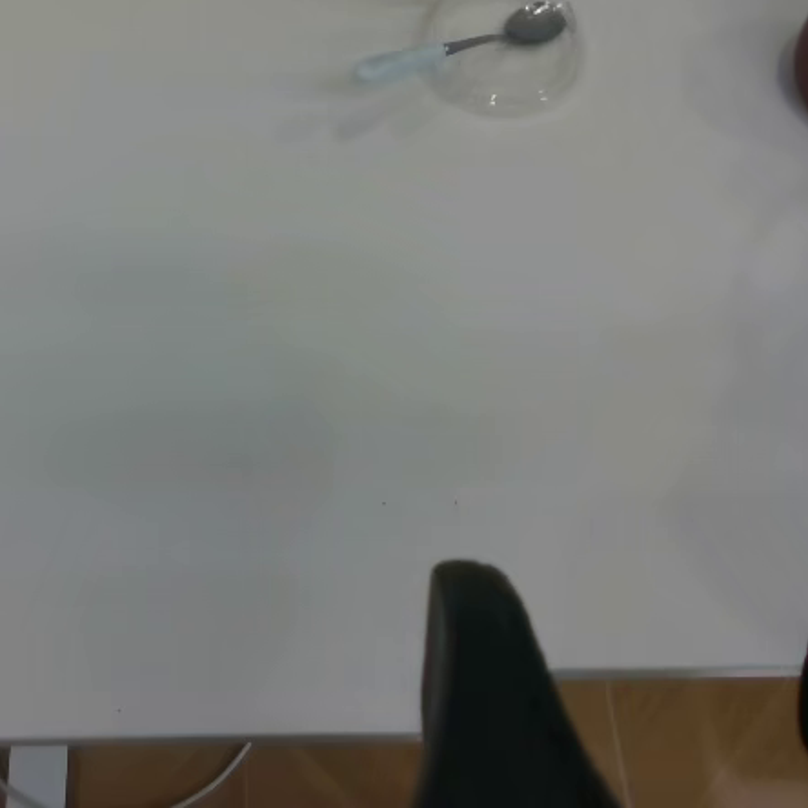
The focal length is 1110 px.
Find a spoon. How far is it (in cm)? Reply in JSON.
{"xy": [537, 24], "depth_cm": 60.5}
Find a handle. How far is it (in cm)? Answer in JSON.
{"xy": [392, 66], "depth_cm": 59.7}
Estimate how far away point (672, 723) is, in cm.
142.4
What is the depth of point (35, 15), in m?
0.611
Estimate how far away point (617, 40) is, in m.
0.606
